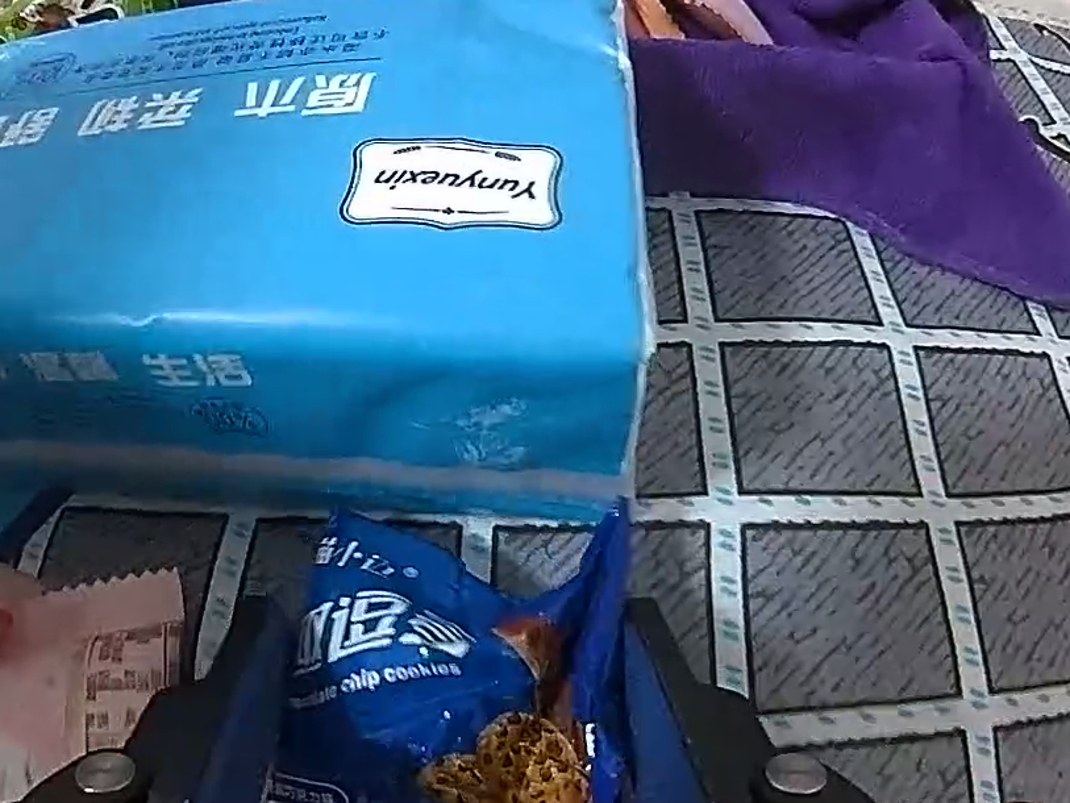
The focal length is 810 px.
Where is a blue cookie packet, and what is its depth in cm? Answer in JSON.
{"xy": [452, 707], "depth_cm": 9.9}
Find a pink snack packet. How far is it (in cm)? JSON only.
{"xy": [94, 653], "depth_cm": 11.9}
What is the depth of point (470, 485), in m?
0.12
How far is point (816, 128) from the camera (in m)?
0.15
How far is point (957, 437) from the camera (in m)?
0.14
